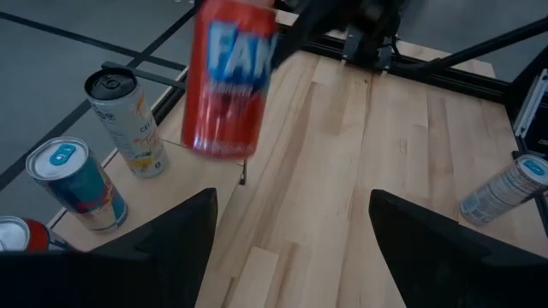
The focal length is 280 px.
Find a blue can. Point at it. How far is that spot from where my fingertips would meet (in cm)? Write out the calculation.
Where the fingertips would meet: pixel (301, 205), depth ≈ 11.0 cm
Blue can: pixel (63, 167), depth ≈ 26.1 cm
Ahead = object depth − fingertip depth = 26.1 − 11.0 = 15.1 cm
Right of the fingertips ≈ -21.2 cm
Down from the fingertips ≈ -0.9 cm
Straight-line distance = √(ahead² + right² + down²) = √(15.1² + (-21.2)² + (-0.9)²) = 26.0 cm
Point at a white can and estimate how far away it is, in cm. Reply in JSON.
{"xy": [115, 91], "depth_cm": 30.1}
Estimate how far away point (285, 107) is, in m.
0.60
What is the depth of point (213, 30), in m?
0.19
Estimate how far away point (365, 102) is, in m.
0.64
